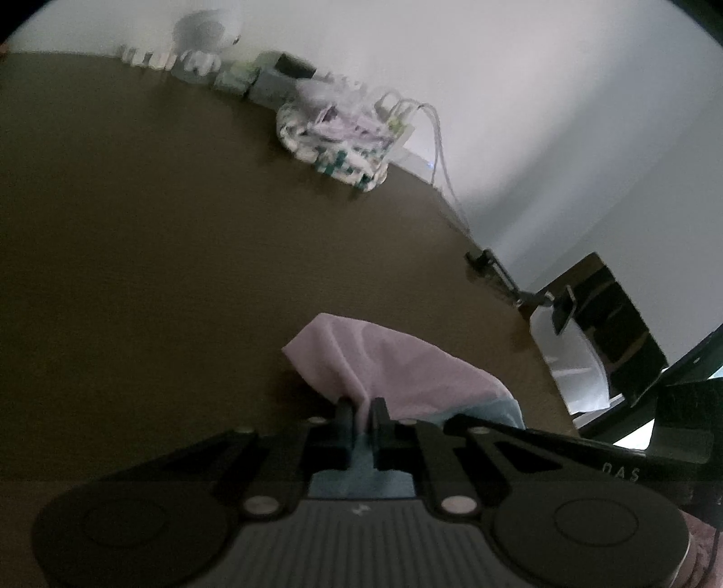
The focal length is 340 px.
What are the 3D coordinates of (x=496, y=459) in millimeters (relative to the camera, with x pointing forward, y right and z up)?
(76, 34, -33)

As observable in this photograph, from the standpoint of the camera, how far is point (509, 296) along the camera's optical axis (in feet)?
1.73

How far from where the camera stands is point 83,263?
0.482 ft

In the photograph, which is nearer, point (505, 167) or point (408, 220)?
point (408, 220)

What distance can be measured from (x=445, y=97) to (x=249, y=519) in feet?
2.48

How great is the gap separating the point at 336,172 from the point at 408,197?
17.1cm

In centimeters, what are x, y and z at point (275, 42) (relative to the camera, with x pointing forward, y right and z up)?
(41.4, -15.0, 49.3)

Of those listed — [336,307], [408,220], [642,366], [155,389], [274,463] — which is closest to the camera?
[274,463]

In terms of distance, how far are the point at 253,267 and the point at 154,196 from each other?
0.10 metres

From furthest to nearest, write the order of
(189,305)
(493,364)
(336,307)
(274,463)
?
(493,364) > (336,307) > (189,305) > (274,463)

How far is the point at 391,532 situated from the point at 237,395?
13.7cm

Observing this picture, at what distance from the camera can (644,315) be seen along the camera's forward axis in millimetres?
844

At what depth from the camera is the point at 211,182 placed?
259 mm

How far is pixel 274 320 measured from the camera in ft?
0.70

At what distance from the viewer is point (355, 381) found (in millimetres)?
161

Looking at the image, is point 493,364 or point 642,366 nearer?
point 493,364

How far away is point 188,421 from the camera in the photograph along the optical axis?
14.3 centimetres

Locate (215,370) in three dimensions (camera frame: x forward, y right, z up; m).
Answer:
(0.168, -0.079, -0.023)

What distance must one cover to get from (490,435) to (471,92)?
73.8 cm

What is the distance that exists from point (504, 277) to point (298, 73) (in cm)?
49.2

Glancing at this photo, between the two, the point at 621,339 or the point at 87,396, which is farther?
the point at 621,339

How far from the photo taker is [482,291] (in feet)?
1.52

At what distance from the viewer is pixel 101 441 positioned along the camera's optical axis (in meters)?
0.11
